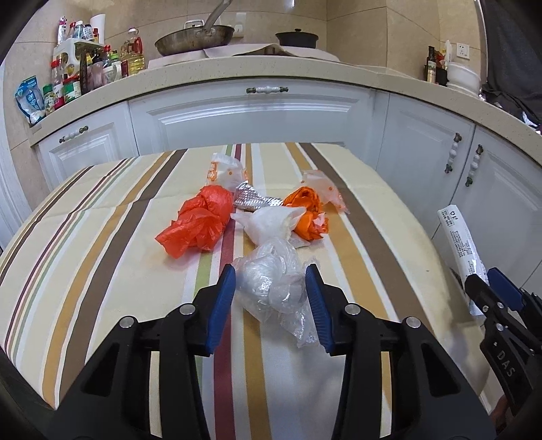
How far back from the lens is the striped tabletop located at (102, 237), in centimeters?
About 20.4 cm from the camera.
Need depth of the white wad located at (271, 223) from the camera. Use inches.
About 6.6 in from the camera.
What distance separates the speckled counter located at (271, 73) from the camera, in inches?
The camera is 18.4 in from the speckled counter located at (271, 73).
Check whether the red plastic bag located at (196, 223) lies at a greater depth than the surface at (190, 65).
No.
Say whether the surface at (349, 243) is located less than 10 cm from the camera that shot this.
No.
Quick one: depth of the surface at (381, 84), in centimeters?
53.7 cm or so.
